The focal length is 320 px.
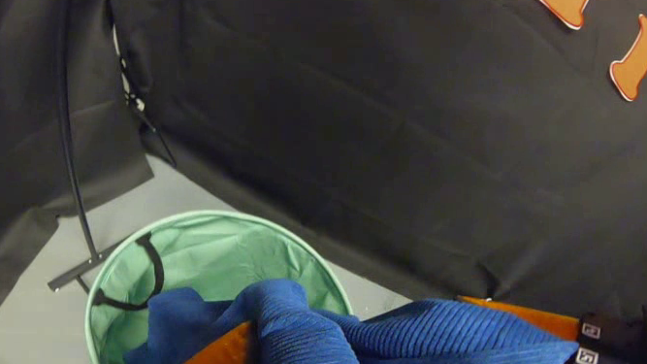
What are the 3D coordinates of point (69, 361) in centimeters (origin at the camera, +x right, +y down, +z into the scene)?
(-63.8, 55.6, 47.2)

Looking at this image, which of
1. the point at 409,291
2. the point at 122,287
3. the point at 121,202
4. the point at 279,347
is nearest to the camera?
the point at 279,347

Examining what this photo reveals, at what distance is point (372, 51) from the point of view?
589mm

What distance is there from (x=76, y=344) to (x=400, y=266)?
107.2 cm

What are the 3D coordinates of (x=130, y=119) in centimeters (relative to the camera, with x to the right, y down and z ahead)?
(-57.7, -22.0, 79.1)

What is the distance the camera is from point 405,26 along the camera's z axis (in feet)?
1.747

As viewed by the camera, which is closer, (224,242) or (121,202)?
(224,242)

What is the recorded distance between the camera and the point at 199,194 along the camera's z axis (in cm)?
98.5

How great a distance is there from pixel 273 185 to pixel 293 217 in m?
0.158

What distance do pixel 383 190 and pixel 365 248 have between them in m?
0.295

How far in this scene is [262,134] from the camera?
82.0 cm

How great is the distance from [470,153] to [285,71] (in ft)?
1.603

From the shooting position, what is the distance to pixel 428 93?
24.54 inches

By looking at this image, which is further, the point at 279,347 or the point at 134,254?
the point at 134,254

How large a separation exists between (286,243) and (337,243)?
0.599 meters

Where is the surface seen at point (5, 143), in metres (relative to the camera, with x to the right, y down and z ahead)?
(-0.705, -0.105, 0.413)

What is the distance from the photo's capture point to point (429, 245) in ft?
3.069

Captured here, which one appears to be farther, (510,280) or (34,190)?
(510,280)

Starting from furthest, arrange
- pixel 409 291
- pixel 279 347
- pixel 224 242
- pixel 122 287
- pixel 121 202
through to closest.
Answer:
pixel 409 291 > pixel 121 202 > pixel 224 242 > pixel 122 287 > pixel 279 347

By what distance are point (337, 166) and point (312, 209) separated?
0.705 ft

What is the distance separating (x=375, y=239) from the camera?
3.235 ft

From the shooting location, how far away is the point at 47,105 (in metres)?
0.489

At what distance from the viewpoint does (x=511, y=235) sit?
81.5cm
